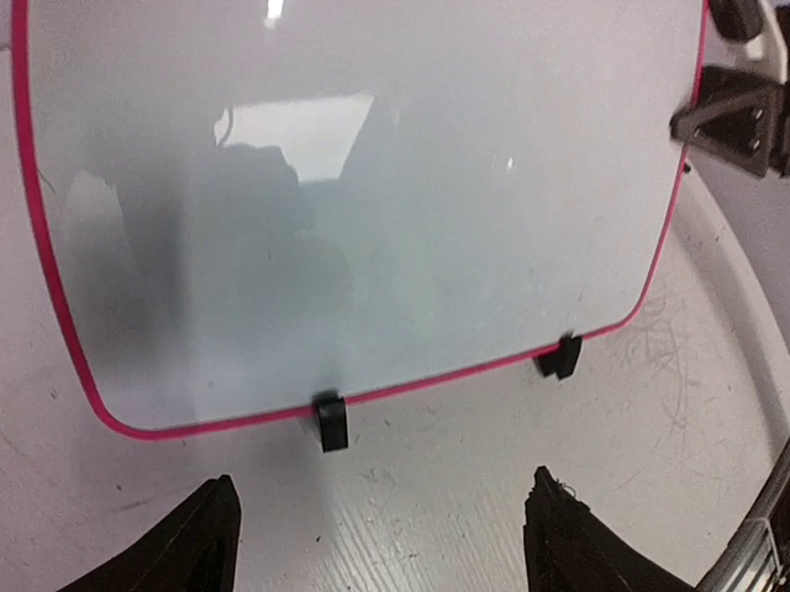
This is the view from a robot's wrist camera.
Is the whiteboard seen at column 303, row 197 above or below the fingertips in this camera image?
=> Above
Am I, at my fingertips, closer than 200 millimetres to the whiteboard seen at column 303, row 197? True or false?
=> True
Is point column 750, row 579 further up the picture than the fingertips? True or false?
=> False
